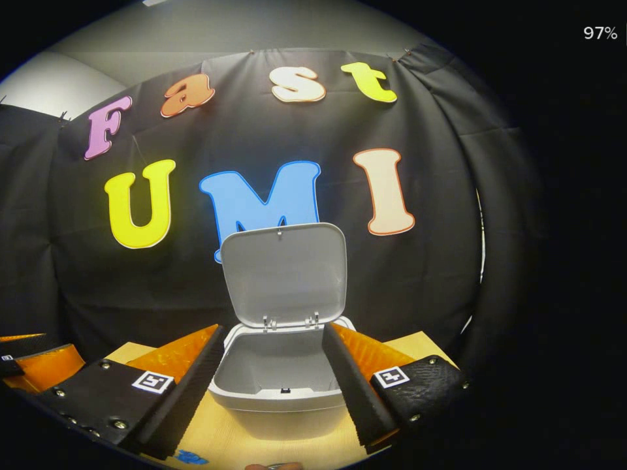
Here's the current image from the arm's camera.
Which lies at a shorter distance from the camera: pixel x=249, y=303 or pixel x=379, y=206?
pixel x=249, y=303

